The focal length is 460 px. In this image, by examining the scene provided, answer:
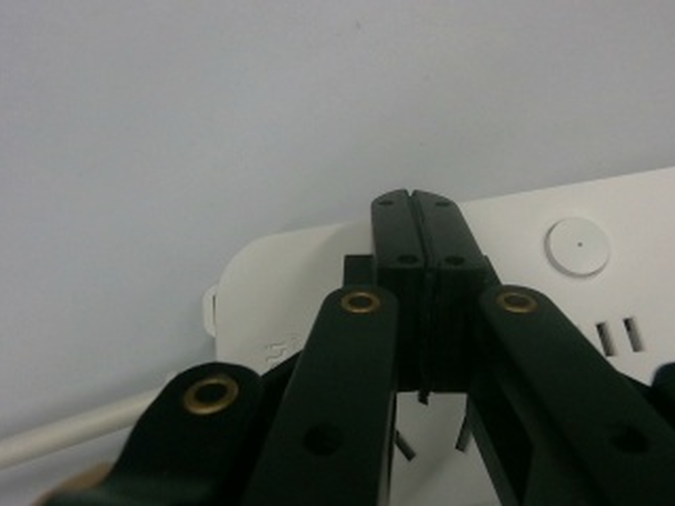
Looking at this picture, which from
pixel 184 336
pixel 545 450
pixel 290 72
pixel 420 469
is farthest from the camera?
pixel 290 72

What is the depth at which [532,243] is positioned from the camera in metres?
0.108

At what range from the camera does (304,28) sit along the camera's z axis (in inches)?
7.05

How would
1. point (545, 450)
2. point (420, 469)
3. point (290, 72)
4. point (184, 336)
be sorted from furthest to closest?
point (290, 72) > point (184, 336) > point (420, 469) > point (545, 450)

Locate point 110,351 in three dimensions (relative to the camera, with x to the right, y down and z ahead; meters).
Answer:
(-0.069, 0.030, 0.147)

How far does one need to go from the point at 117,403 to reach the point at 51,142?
108mm

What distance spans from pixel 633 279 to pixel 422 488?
0.222 feet

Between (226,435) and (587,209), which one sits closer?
(226,435)

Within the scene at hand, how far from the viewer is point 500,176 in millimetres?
148

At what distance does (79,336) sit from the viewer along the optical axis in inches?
5.91

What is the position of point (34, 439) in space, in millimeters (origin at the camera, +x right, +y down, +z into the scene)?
(-76, 47, 122)

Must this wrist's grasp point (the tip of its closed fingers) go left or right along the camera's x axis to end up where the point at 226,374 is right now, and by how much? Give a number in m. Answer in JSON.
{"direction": "left", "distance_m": 0.035}

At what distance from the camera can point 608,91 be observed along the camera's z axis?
5.98 inches

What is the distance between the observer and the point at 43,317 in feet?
0.506

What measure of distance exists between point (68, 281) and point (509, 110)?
0.159 m

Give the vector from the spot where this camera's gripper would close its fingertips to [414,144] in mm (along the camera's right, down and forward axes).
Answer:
(7, -39, 46)

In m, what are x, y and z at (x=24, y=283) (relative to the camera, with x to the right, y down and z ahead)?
(-0.103, 0.010, 0.159)

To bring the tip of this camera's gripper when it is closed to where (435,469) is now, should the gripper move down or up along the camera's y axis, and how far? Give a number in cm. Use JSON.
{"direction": "down", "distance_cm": 4.3}

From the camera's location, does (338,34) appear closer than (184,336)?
No

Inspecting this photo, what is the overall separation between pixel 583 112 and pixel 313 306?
0.117 metres

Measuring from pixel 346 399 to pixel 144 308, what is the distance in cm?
11.2

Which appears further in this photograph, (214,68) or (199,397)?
(214,68)

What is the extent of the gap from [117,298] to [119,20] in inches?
4.64

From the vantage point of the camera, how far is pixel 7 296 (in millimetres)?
159

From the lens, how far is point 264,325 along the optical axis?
11.0cm

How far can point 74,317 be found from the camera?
0.153 m

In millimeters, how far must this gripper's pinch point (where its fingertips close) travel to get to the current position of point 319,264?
24
